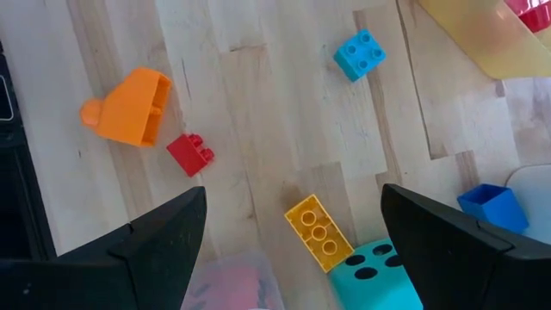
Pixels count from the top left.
Euclidean distance the teal die located at 378,275 to the cyan block located at 360,54 ... 18.3 cm
width of the yellow block located at 318,232 ... 3.3 cm
farthest of the cyan block located at 360,54 and the teal die located at 378,275 ... The cyan block
true distance the orange block located at 129,108 to the small red block located at 190,155 ... 6.2 cm
the cyan block located at 360,54 width, estimated ... 3.7 cm
longest side of the yellow block located at 318,232 ... 6.6 cm
